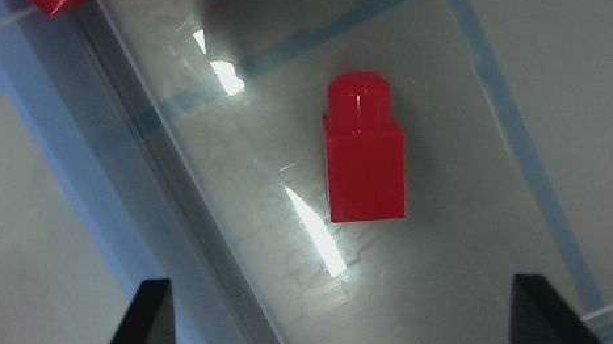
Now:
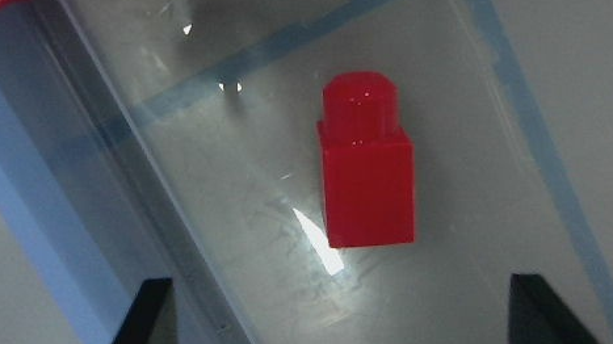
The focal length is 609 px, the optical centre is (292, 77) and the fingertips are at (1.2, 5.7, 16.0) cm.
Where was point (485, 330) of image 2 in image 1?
[470, 301]
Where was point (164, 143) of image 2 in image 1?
[189, 133]
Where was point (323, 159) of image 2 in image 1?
[327, 146]
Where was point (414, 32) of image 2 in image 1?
[407, 37]
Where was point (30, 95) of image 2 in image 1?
[78, 89]
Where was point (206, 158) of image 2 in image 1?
[225, 146]
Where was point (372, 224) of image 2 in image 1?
[369, 201]
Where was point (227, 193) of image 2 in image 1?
[243, 177]
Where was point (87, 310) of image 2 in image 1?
[125, 273]
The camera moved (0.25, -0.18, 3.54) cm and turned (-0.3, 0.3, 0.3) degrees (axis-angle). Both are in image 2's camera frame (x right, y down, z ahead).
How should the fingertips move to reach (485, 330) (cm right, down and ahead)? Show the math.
Same point in image 1: (470, 301)
Lens distortion: small
Corrected for the turn = (470, 301) rotated by (0.3, -0.3, -0.3) degrees = (467, 296)
Shift in y = 296 - 330 = -34 px
Pixels from centre = 296 - 77 = 219 px
Depth = (focal length × move down - pixels from centre × move ahead) / shift = (609 × (-0.18) - 219 × 3.54) / (-34) = (-109.62 - 775.26) / (-34) = -884.88 / (-34) = 26.0 cm
Right of the camera = (x - centre x) × depth / focal length = (485 - 292) × 26.0 / 609 = 8.2 cm
Down from the camera = (y - centre y) × depth / focal length = (330 - 77) × 26.0 / 609 = 10.8 cm
From the fingertips = (right, down, depth) - fingertips = (8.2, 10.8, 26.0) - (1.2, 5.7, 16.0) = (7.0, 5.1, 10.0) cm
Between the fingers? no
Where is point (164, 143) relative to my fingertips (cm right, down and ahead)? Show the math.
Same point in image 1: (189, 133)
Lens distortion: small
Corrected for the turn = (189, 133) rotated by (0.3, -0.3, -0.3) degrees = (186, 130)
Shift in x = 186 - 164 = 22 px
Pixels from centre = 186 - 292 = -106 px
Depth = (focal length × move right - pixels from centre × move ahead) / shift = (609 × 0.25 - (-106) × 3.54) / 22 = (152.25 - (-375.24)) / 22 = 527.49 / 22 = 24.0 cm
Right of the camera = (x - centre x) × depth / focal length = (164 - 292) × 24.0 / 609 = -5.0 cm
Down from the camera = (y - centre y) × depth / focal length = (143 - 77) × 24.0 / 609 = 2.6 cm
From the fingertips = (right, down, depth) - fingertips = (-5.0, 2.6, 24.0) - (1.2, 5.7, 16.0) = (-6.2, -3.1, 8.0) cm
Between the fingers? no
